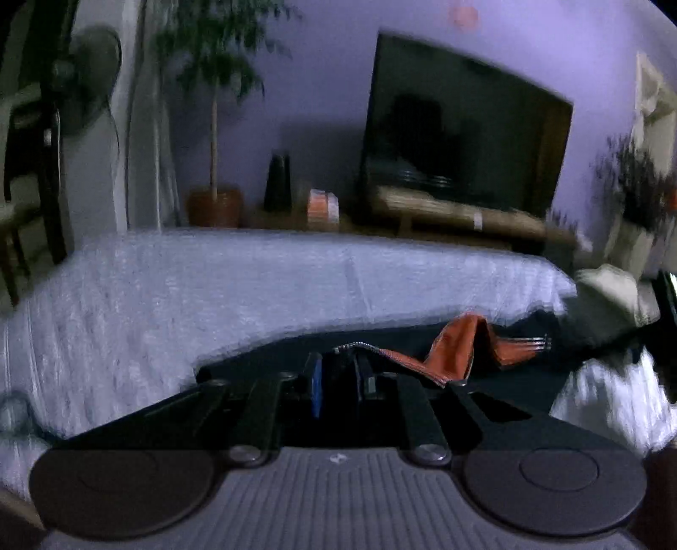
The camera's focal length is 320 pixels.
> How much more depth does the point at (483, 162) have than the potted tree seen at (216, 106)? A rough figure will do.
30 centimeters.
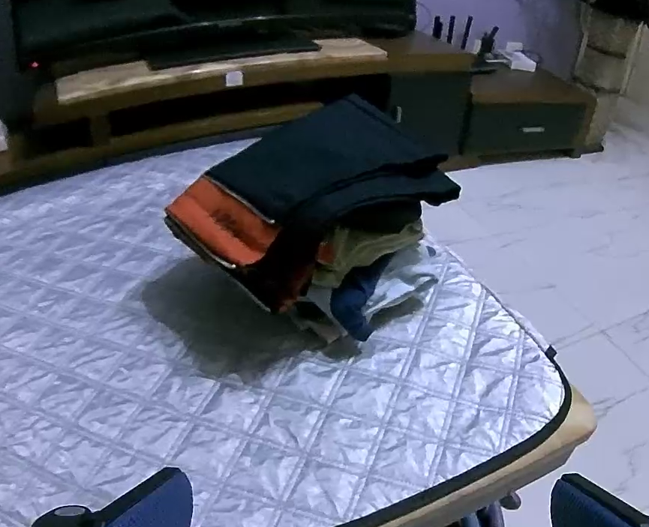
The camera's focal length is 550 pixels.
> How much more depth does the point at (28, 88) have than the point at (217, 428)? A rough figure will do.
98 centimeters.
